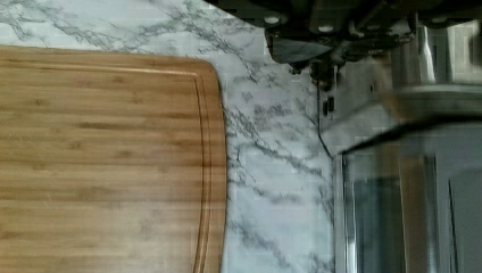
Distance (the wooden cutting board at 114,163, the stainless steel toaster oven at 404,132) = 28 cm
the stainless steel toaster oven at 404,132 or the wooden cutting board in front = The stainless steel toaster oven
